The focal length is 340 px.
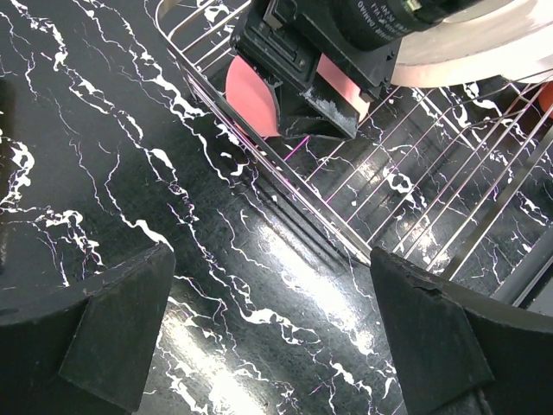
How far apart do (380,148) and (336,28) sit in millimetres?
230

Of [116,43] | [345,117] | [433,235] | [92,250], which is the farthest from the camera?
[433,235]

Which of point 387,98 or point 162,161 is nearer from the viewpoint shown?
point 162,161

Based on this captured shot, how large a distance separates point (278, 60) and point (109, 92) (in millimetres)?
235

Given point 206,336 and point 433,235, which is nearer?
point 206,336

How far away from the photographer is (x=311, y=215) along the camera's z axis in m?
0.365

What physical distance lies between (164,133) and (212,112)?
2.16 inches

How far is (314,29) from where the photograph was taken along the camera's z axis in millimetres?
175

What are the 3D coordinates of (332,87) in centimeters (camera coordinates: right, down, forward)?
(3.5, -7.8, 21.3)

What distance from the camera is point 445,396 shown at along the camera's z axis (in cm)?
8.6

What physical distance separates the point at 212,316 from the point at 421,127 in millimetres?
324

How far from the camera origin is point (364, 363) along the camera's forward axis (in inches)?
14.04

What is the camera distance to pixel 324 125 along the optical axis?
0.809 feet

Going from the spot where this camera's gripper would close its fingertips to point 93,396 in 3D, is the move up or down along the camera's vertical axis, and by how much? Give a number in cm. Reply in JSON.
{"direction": "down", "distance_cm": 2.8}

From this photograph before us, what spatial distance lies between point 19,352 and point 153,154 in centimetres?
30.1

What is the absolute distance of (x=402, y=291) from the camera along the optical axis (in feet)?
0.377

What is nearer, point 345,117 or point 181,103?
point 345,117

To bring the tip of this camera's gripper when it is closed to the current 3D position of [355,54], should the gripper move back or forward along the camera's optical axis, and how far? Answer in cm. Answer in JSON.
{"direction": "forward", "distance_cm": 4.3}

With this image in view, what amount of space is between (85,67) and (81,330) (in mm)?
342

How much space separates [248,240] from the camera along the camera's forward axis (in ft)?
1.140

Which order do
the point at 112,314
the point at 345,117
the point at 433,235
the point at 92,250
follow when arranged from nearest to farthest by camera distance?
the point at 112,314 < the point at 345,117 < the point at 92,250 < the point at 433,235

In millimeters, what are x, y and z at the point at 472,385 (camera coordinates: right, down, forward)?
(43, 39, 74)

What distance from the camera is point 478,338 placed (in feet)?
0.237

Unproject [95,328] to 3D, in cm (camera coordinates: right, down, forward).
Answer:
(-4.6, 3.0, 8.5)

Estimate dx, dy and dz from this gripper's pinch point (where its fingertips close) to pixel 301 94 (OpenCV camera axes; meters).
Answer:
(0.016, -0.087, 0.048)

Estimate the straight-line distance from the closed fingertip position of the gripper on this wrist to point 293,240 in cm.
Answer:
20.9

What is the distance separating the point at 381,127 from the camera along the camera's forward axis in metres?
0.397
